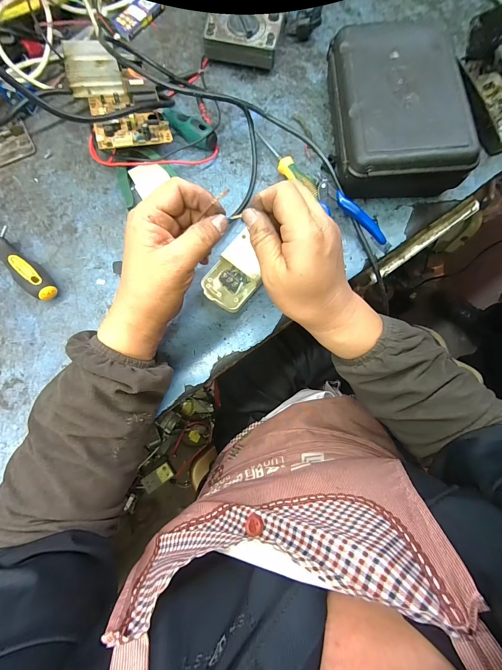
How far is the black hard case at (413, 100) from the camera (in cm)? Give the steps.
Endpoints: (403, 22), (403, 197)
Real size ≈ 24.2 cm
Size in the image = 197 - 22 = 175 px
Focal length ≈ 290 px
Depth = focal length · real size / size in the image = 290 · 24.2 / 175 = 40.1 cm
